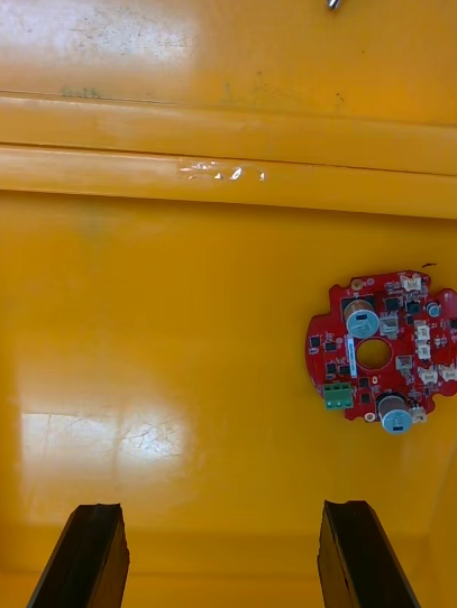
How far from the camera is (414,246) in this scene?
0.232 m

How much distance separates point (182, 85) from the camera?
0.203 m

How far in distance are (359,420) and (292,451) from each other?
46mm

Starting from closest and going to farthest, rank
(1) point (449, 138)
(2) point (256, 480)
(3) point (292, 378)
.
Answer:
(1) point (449, 138), (3) point (292, 378), (2) point (256, 480)

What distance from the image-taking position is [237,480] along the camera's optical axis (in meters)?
0.284

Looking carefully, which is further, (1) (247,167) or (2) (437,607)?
(2) (437,607)

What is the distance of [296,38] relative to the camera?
0.647 feet

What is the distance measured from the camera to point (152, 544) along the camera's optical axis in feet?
0.990

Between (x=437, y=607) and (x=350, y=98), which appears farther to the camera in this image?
(x=437, y=607)

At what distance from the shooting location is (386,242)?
23.1 centimetres

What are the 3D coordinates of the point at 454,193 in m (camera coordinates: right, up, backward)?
(0.081, 0.040, -0.159)

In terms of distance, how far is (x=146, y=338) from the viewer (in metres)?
0.247

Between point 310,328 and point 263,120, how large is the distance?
0.411ft

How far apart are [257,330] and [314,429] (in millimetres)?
77

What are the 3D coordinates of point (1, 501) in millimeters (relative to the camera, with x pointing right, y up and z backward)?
(-150, -131, -286)

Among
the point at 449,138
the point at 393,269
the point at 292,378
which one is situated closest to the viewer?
the point at 449,138

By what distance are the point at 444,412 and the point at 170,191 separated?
0.714ft

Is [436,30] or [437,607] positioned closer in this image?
[436,30]

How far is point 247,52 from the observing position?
19.9cm

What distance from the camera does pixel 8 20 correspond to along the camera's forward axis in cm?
19.2

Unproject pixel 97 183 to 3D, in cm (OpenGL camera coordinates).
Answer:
(-4.6, 4.2, -15.5)

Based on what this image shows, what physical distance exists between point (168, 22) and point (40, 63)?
0.061 meters

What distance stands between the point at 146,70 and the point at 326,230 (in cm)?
11.5
